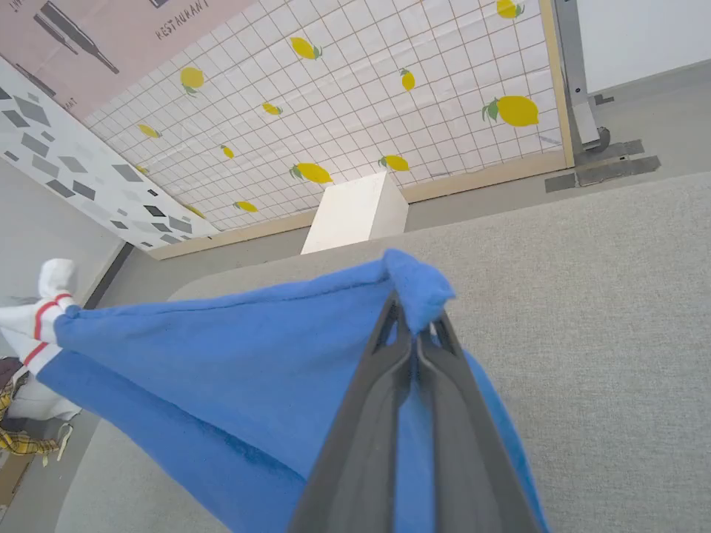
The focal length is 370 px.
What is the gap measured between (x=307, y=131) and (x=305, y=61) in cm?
19.0

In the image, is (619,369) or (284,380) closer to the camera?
(284,380)

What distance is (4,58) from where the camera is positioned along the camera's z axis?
102.3cm

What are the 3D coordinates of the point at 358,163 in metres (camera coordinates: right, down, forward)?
(0.010, -0.290, 1.037)

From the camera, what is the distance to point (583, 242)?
14.09 inches

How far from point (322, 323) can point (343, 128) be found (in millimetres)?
881

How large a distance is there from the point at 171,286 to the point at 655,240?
5.679ft

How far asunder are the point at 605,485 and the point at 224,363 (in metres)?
0.272

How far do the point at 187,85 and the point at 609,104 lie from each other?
1.094 meters

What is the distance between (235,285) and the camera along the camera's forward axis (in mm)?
663

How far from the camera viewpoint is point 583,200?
15.55 inches

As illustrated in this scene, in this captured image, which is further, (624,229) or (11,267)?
(11,267)

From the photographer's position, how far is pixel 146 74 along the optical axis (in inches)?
37.74

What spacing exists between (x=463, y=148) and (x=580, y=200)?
1.802 feet

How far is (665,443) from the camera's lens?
232 mm

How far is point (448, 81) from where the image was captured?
2.528ft

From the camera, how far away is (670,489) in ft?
0.716

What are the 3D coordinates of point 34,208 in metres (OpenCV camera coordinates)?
(-1.490, -0.272, 1.839)

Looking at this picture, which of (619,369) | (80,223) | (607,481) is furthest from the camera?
(80,223)

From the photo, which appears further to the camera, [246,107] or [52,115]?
[52,115]

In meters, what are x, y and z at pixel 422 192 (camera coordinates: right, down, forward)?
(0.199, -0.220, 1.062)

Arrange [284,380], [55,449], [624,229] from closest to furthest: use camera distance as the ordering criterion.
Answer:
1. [284,380]
2. [624,229]
3. [55,449]

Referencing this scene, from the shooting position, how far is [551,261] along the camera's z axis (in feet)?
1.196
